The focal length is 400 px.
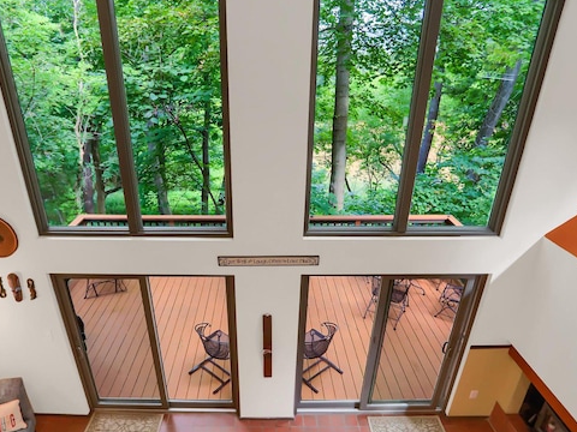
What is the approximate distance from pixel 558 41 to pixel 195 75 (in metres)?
2.85

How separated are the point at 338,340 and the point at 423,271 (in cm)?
227

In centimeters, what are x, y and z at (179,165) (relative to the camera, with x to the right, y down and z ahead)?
(-102, -47, 363)

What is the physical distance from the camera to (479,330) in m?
4.28

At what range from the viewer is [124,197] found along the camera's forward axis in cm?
362

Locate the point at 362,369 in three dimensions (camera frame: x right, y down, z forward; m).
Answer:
(0.96, 2.02, 5.32)

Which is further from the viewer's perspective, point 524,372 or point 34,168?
point 524,372

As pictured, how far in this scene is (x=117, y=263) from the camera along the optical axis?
12.3 feet

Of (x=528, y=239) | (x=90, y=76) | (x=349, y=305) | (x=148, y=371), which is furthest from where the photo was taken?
(x=349, y=305)

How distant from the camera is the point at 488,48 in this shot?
3460 mm

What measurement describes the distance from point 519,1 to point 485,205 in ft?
5.60

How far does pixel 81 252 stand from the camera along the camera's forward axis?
367 cm

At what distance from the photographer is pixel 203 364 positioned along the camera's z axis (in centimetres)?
515

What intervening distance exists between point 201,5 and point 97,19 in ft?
2.75

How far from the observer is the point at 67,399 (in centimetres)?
442

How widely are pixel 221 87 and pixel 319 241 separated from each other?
1.64m

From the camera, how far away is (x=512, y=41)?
3.39 m

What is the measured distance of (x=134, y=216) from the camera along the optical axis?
362cm

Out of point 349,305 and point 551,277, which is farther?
point 349,305

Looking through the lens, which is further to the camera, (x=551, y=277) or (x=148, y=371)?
(x=148, y=371)

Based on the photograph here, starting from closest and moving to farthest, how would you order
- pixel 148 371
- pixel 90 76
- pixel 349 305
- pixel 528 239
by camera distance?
1. pixel 90 76
2. pixel 528 239
3. pixel 148 371
4. pixel 349 305

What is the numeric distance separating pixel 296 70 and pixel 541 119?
2.06 m

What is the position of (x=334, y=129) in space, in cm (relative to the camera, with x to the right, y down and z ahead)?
(40, -78, 361)
